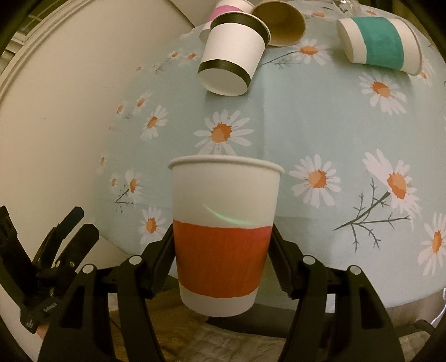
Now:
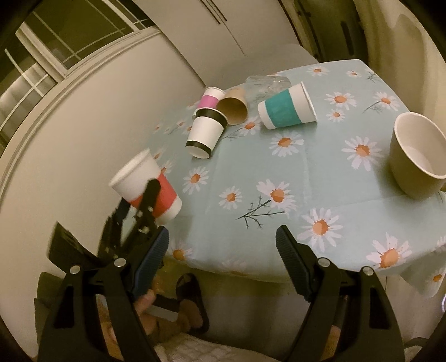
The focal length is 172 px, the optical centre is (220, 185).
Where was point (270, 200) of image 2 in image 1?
[389, 192]
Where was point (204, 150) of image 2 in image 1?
[241, 77]
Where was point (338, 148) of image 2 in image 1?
[441, 124]
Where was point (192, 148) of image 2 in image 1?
[212, 75]
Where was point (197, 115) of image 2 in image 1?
[215, 24]
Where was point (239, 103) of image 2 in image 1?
[290, 14]
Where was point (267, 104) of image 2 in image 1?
[359, 24]
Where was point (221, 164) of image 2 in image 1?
[276, 107]
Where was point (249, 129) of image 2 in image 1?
[310, 56]
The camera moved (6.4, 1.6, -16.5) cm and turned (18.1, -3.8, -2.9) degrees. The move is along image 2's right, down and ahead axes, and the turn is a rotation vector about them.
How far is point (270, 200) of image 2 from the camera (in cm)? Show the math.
In image 1: (389, 192)
Lens distortion: too large to triangulate
Depth ≈ 23.2 cm
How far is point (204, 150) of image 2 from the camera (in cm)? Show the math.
In image 1: (241, 77)
Lens distortion: too large to triangulate
Depth ≈ 32.4 cm
